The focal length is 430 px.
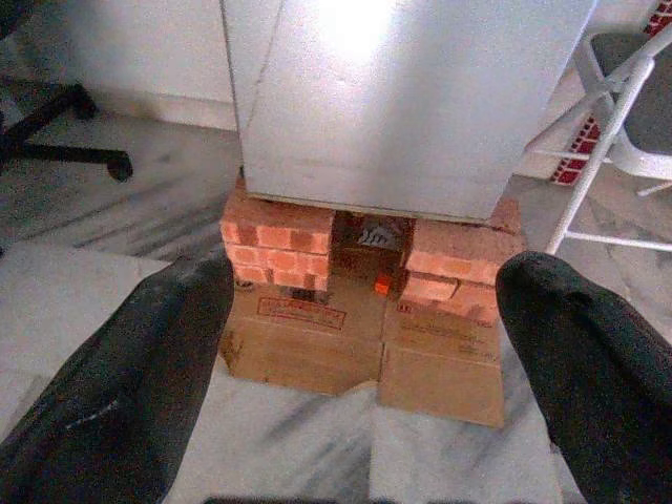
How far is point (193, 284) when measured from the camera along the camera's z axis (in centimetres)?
7.9

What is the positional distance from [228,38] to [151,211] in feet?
1.87

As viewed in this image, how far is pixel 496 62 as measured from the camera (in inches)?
20.36

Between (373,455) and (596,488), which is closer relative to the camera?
(596,488)

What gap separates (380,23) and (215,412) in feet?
2.15

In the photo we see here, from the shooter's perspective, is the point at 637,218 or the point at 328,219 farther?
the point at 637,218

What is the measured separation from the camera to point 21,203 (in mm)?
965

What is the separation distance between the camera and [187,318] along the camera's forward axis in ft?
0.24

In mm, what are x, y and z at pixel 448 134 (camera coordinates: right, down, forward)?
(158, -170, 606)

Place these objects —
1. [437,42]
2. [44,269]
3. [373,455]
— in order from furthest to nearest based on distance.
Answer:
[44,269]
[373,455]
[437,42]

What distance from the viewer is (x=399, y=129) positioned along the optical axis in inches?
23.89

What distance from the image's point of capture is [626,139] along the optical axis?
0.64 m

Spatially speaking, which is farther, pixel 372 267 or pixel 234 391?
pixel 372 267

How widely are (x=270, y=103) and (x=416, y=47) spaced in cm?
21.2

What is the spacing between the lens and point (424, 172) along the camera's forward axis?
66.6 centimetres

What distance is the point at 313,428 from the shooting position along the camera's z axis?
73.5 centimetres

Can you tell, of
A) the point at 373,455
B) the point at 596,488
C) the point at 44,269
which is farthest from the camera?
the point at 44,269

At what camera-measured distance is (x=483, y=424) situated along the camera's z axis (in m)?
0.76

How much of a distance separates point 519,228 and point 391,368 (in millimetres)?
355

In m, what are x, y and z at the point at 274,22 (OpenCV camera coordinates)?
(-0.077, -0.278, 0.505)

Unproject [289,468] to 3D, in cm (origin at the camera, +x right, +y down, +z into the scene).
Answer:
(-8.2, 35.6, 69.6)

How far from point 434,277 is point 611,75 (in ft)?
1.42

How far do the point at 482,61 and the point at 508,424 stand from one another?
615 millimetres
